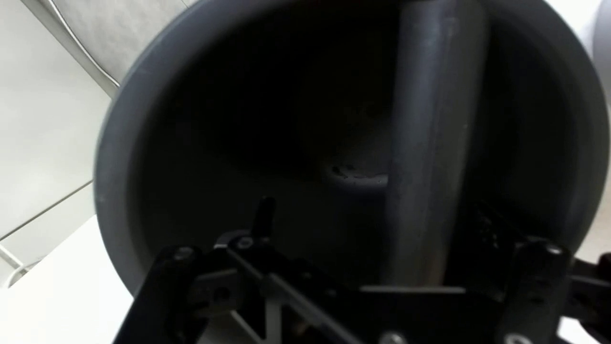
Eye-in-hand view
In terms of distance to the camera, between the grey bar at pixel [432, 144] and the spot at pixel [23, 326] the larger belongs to the spot at pixel [23, 326].
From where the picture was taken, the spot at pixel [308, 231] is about 223 mm away.
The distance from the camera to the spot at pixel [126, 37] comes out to 1194 mm.
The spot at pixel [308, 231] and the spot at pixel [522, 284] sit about 144 mm from each other.
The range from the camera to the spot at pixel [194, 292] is 99 mm.
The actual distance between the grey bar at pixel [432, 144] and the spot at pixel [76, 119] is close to 1223 mm.
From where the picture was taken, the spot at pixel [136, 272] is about 129 mm away.
